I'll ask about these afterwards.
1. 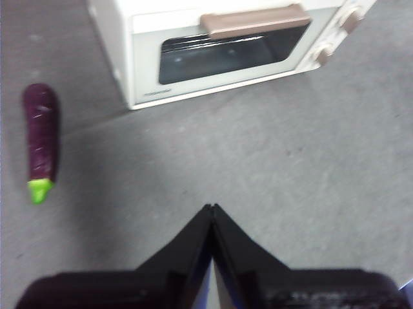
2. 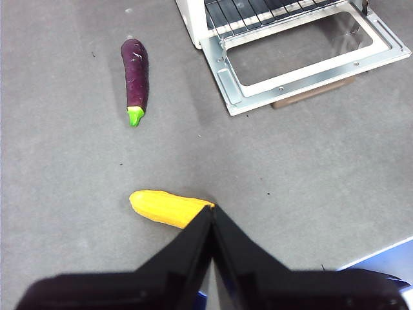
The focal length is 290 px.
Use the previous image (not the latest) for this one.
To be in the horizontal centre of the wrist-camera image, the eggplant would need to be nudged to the right.
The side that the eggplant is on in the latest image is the left.
